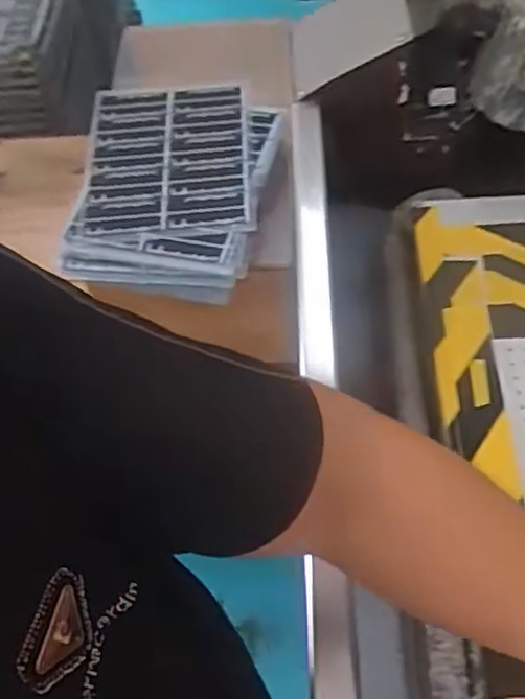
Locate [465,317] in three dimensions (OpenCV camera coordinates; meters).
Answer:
(0.188, -0.030, 0.662)

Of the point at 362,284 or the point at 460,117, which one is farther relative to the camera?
the point at 362,284

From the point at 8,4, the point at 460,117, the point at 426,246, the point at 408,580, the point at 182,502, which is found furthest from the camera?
the point at 8,4

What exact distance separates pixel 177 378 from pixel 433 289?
0.42 meters

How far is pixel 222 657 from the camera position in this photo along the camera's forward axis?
1.145ft

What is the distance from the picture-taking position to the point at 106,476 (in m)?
0.32

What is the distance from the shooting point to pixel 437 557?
13.99 inches

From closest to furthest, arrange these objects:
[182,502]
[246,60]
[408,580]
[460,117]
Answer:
[182,502], [408,580], [460,117], [246,60]

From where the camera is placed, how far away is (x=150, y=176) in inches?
34.16

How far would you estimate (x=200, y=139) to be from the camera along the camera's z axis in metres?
0.89

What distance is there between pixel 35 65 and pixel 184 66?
295 millimetres

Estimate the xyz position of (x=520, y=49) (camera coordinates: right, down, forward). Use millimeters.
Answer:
(252, -292, 710)

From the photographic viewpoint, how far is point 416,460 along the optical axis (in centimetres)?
35.1

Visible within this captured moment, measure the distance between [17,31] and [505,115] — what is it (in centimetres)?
105.8

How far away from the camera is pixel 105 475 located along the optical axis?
12.41 inches

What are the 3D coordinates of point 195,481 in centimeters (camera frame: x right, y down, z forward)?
(-3.0, 5.9, 32.6)

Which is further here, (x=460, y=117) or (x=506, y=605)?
(x=460, y=117)

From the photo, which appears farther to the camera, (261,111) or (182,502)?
(261,111)

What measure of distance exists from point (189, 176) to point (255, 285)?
149mm

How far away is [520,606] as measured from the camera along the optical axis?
0.35 m

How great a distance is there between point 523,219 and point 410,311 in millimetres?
165

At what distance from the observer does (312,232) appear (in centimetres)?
80.2

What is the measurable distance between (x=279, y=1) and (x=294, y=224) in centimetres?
167.8
